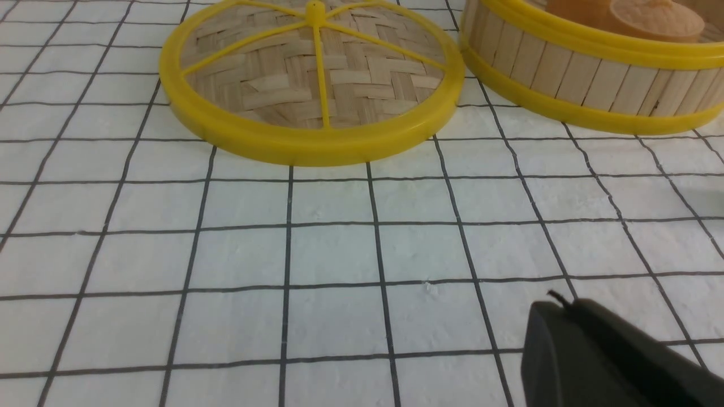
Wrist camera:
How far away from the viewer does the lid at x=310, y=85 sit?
328 mm
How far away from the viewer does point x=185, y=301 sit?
243 mm
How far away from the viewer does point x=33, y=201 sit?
281 mm
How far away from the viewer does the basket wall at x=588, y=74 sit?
338 mm
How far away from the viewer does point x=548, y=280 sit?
265 mm
